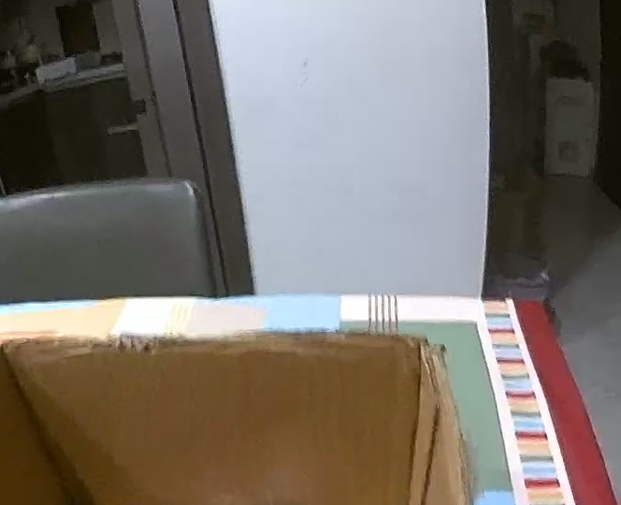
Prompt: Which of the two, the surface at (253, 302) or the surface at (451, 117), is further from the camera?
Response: The surface at (451, 117).

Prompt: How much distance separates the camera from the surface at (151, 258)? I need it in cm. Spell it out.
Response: Sixty-nine centimetres.

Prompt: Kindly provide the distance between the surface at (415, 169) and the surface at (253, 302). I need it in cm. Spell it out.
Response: Eighty-three centimetres.

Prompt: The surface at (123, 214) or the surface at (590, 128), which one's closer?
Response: The surface at (123, 214).

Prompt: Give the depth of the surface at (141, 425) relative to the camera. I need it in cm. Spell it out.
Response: Thirty centimetres.

